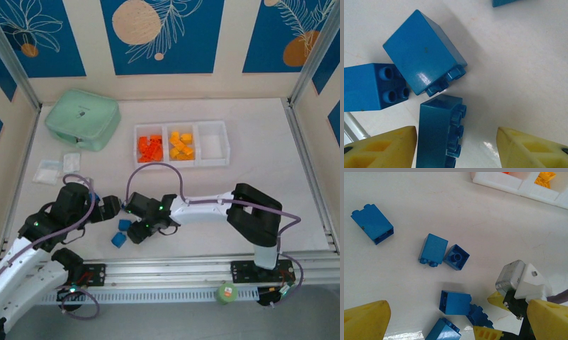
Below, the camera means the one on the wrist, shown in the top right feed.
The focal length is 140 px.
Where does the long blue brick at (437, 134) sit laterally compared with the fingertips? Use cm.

1.1 cm to the left

